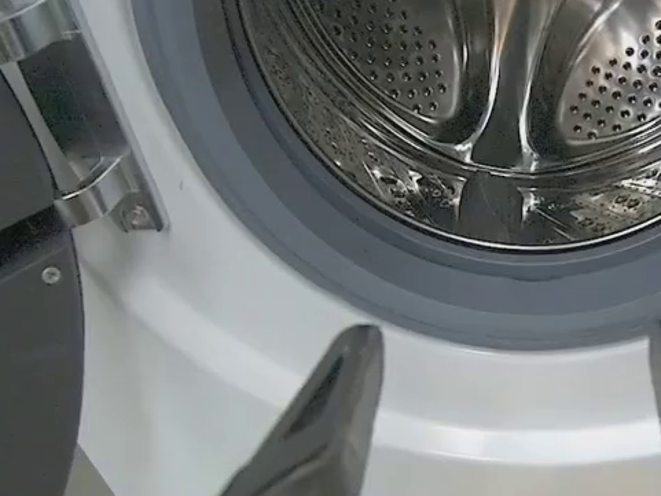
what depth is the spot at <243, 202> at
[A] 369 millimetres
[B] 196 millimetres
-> A
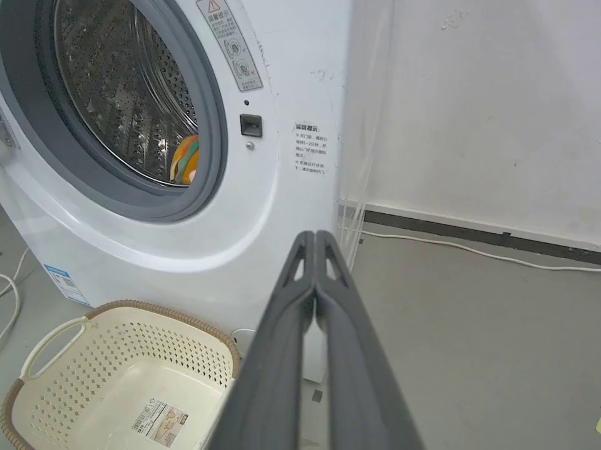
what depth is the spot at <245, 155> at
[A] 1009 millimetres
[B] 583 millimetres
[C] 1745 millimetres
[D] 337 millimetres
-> D
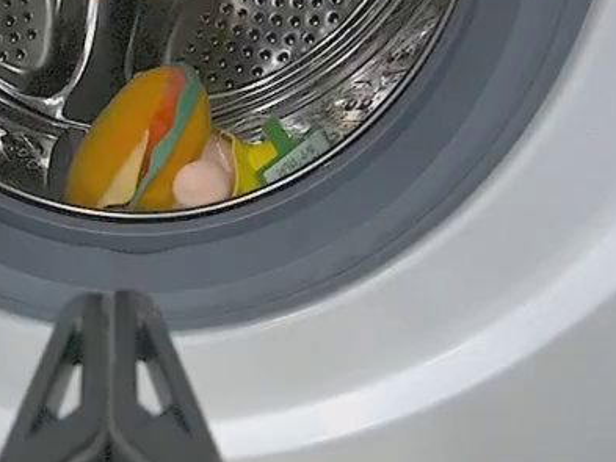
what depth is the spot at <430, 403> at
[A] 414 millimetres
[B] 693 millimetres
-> A
